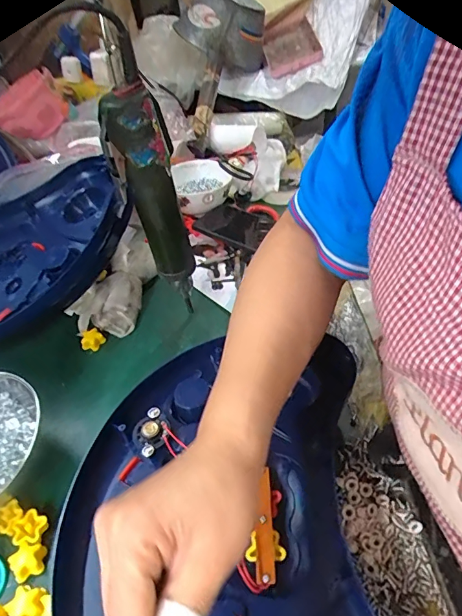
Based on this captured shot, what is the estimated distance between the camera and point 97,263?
47.1cm

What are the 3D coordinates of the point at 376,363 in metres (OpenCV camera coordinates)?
(0.147, 0.056, 0.451)

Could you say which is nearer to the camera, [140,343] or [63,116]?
[140,343]

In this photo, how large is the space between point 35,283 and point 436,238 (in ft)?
1.292

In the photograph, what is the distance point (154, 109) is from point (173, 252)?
0.429ft

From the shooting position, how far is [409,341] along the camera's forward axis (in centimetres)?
24.4

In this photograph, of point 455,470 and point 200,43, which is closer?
point 455,470

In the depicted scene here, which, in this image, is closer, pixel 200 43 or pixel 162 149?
pixel 162 149

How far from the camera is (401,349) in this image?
0.821 ft

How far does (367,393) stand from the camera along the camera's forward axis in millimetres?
431

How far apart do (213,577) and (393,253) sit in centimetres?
19.8

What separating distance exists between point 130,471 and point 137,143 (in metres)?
0.266

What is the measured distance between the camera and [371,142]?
283 mm

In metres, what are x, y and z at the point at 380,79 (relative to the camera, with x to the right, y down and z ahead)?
(0.093, -0.142, 0.276)

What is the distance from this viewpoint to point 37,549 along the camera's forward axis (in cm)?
33.7

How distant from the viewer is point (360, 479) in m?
0.364

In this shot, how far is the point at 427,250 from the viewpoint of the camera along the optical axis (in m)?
0.242

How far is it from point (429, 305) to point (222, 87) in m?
0.813

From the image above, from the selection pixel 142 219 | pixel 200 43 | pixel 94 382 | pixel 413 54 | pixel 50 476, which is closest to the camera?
pixel 413 54

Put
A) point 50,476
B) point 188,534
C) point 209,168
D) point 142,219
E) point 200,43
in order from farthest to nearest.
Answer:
point 200,43, point 209,168, point 142,219, point 50,476, point 188,534

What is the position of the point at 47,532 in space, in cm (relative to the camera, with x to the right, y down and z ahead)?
(-14.6, 17.9, 35.4)

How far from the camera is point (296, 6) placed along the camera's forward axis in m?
1.008

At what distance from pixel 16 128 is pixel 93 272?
41.0 centimetres
